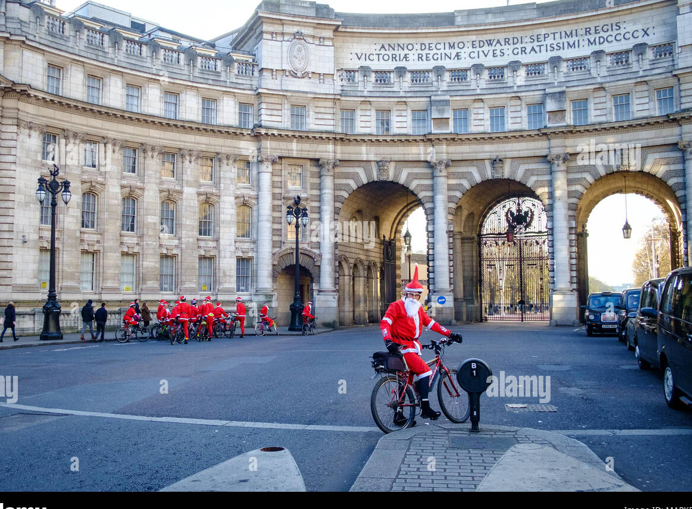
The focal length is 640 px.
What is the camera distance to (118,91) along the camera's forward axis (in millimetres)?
33369

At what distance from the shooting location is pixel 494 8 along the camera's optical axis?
38.9 meters

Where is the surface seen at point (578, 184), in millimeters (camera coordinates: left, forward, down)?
(-13158, 36631, -3959)

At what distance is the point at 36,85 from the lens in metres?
30.1

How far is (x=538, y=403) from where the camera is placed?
33.5 feet

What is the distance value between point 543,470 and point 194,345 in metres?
19.4

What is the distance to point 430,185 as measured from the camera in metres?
38.3

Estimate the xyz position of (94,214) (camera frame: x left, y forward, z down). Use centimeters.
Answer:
(1262, 3227, -198)

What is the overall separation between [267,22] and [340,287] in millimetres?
15790

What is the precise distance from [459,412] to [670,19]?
35.2 m

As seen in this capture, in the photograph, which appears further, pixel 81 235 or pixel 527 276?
pixel 527 276

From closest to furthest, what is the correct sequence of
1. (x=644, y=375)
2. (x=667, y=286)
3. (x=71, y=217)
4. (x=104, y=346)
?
(x=667, y=286) < (x=644, y=375) < (x=104, y=346) < (x=71, y=217)

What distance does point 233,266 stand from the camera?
36.0m

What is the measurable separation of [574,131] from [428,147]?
8.18 m

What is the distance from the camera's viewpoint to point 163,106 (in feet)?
114

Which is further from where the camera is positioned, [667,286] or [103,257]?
[103,257]

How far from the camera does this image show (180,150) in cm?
3514

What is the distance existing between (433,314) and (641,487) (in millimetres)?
30635

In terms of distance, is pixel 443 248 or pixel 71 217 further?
pixel 443 248

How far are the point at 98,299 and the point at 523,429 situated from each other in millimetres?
27700

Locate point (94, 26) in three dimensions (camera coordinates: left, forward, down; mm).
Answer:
(12905, 33081, -11684)

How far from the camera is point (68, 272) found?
100 ft
